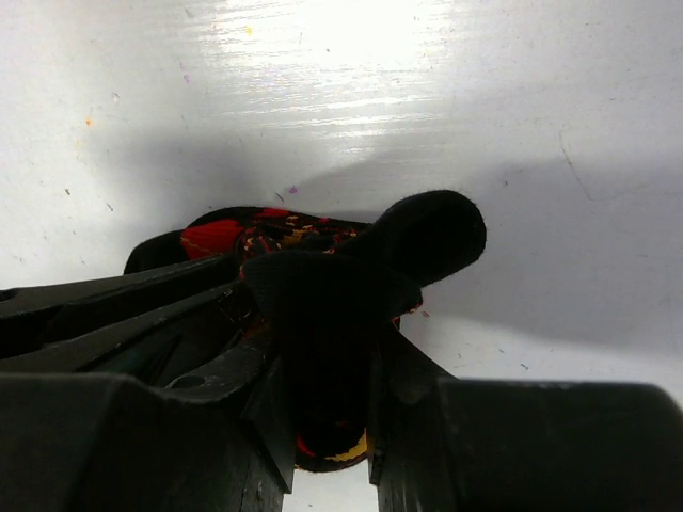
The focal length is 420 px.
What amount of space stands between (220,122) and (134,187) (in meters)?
0.058

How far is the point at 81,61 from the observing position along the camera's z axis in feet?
0.533

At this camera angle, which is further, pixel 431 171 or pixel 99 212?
pixel 99 212

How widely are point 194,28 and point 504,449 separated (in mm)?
155

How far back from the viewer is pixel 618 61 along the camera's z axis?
0.339 ft

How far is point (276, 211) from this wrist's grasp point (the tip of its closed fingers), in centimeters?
4.2

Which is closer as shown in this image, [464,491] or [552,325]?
[464,491]

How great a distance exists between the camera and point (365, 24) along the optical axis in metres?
0.120

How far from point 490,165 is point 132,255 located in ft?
0.479

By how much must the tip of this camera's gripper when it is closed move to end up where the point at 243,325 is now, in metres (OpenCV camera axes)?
(-0.034, 0.008, 0.007)

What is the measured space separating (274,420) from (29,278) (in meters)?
0.234

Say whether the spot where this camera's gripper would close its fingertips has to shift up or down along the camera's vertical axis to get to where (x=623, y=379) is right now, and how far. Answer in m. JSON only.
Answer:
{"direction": "down", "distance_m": 0.024}

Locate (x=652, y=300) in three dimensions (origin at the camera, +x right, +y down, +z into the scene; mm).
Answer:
(92, 14, 125)

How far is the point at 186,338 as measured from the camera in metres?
0.140

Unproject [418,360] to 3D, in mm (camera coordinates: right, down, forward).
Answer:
(14, 22, 88)

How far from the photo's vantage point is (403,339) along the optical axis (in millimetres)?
100

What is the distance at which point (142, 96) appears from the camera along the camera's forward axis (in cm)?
15.9

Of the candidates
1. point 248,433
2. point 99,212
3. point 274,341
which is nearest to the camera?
point 248,433

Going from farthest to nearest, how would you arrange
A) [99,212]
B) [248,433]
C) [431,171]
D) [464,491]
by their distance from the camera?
[99,212]
[431,171]
[248,433]
[464,491]

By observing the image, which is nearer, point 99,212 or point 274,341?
point 274,341

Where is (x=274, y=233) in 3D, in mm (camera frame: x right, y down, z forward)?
(-27, -7, 150)

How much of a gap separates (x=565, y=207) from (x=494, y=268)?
29mm

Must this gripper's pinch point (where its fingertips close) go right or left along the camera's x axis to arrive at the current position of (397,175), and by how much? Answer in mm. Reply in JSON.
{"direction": "right", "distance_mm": 21}

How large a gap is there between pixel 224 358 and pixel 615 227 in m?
0.112

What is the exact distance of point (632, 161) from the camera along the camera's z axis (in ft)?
0.367

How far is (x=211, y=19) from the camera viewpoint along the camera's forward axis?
136 millimetres

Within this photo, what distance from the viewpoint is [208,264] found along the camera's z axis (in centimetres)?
15.5
